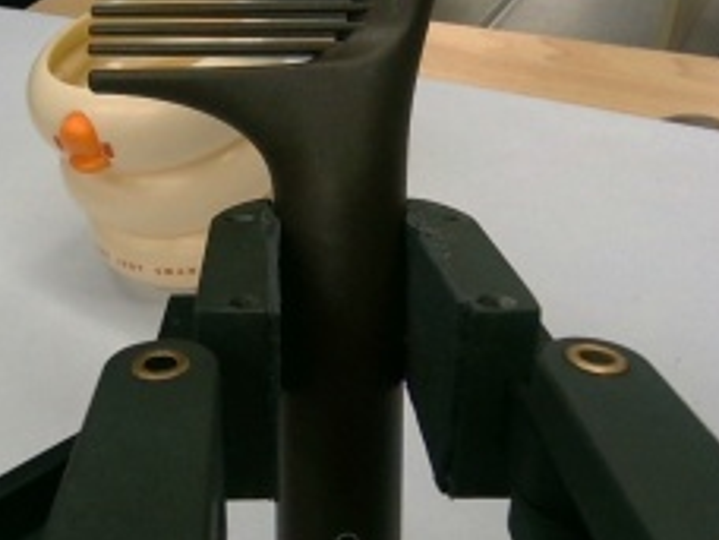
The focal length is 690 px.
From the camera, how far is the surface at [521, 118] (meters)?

Maybe 0.365 m.

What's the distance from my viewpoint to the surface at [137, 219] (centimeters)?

Approximately 26.1 cm.

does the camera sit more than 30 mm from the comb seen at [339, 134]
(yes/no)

yes

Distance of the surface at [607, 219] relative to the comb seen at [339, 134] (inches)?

About 9.8 in, straight-line.

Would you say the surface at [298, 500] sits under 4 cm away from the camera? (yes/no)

no

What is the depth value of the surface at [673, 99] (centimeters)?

About 39.8 cm.

